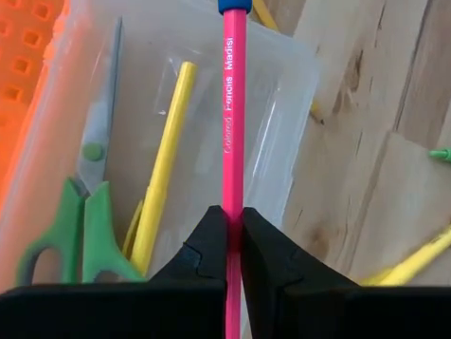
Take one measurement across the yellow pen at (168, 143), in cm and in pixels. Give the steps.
Actual size ~ 12.3 cm
Edges: (137, 268), (189, 63)
Apparent size = sqrt((189 - 137)**2 + (268 - 63)**2) = 211 px
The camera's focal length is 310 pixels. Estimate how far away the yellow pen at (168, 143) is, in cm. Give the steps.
Distance = focal length * actual size / apparent size = 310 * 12.3 / 211 = 18.1 cm
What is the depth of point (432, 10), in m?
0.225
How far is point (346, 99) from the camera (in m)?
0.213
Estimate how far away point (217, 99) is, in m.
0.194
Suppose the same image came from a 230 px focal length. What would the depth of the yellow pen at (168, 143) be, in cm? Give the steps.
Distance = focal length * actual size / apparent size = 230 * 12.3 / 211 = 13.4 cm
